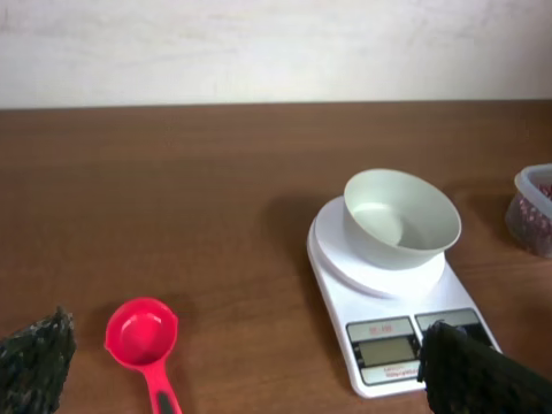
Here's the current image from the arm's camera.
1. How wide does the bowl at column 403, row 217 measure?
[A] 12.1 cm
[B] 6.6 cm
[A] 12.1 cm
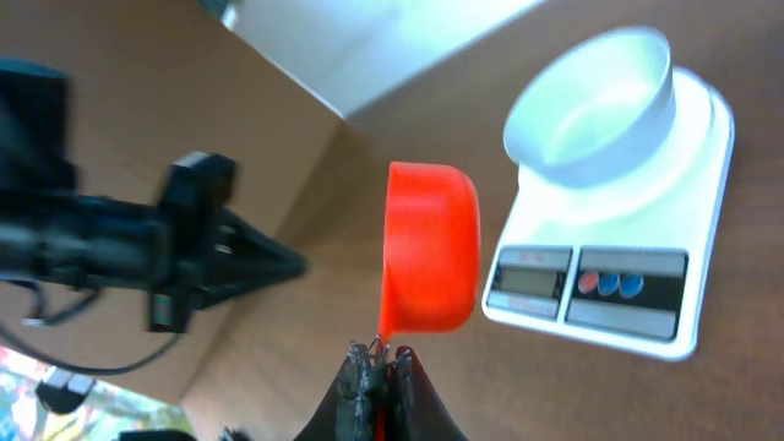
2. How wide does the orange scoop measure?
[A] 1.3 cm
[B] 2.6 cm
[B] 2.6 cm
